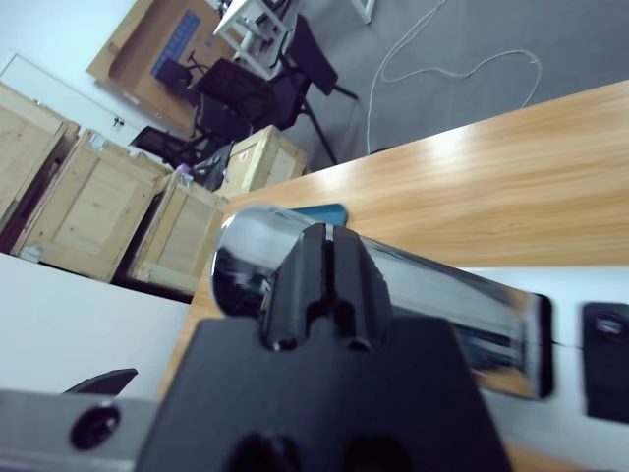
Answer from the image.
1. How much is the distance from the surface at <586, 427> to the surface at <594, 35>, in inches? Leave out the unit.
70.6
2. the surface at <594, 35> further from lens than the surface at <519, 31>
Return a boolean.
False
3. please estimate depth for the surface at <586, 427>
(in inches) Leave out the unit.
4.6
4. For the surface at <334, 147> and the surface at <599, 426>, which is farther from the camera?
surface at <334, 147>
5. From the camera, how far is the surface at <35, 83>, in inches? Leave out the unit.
100.6
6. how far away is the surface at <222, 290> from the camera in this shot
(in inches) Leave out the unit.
5.1
